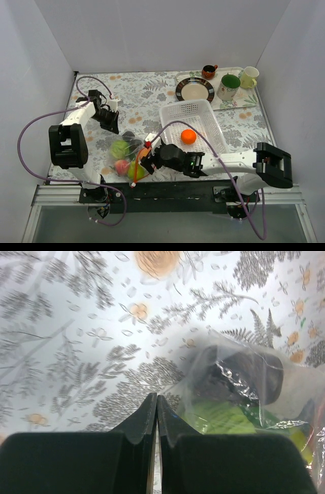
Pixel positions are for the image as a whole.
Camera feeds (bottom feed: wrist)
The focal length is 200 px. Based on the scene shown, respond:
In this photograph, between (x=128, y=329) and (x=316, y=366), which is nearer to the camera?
(x=128, y=329)

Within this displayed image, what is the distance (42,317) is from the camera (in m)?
0.158

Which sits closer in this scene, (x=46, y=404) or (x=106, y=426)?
(x=46, y=404)

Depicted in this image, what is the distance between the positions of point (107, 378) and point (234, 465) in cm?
18.3

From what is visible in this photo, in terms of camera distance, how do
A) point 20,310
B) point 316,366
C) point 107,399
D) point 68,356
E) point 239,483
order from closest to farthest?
point 239,483, point 20,310, point 68,356, point 107,399, point 316,366

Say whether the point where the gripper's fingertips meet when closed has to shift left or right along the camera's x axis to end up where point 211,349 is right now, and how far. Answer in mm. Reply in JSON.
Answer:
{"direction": "right", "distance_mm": 61}

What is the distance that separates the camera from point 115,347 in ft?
0.625

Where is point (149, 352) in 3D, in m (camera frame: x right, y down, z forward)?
(-0.009, -0.022, 0.205)

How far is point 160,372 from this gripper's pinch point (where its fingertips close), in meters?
0.074

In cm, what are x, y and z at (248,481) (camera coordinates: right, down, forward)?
(1.3, 1.6, 2.9)

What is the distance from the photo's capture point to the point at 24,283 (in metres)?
0.145

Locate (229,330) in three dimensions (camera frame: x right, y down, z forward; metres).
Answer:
(0.082, -0.051, 0.228)

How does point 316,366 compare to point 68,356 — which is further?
point 316,366

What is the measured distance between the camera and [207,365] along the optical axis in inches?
8.91

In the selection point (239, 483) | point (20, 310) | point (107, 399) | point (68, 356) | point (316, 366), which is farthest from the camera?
point (316, 366)

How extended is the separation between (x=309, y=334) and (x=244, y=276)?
0.152 metres

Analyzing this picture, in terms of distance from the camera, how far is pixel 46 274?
147 mm

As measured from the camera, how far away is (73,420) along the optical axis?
8.23 inches

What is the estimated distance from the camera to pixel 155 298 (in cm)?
18.3

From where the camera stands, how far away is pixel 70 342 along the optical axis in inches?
6.86

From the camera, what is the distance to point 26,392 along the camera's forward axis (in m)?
0.179

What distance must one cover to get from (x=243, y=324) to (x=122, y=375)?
0.495 ft

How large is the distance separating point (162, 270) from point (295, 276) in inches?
6.51

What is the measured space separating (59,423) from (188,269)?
0.652 feet

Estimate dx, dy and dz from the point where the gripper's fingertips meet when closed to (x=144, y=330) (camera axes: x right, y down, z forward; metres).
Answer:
(-0.013, -0.060, 0.043)

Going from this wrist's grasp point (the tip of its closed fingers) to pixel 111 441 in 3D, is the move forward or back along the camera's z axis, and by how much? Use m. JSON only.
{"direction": "back", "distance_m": 0.117}
